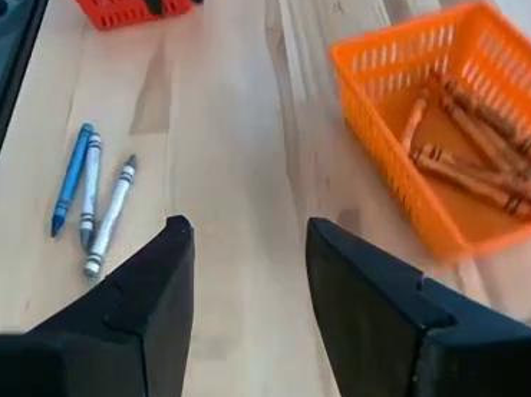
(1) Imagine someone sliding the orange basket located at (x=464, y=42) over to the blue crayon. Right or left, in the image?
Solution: Left.
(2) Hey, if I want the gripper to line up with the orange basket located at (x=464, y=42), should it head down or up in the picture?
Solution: Up.
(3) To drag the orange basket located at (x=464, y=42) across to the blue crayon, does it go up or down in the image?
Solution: Down.
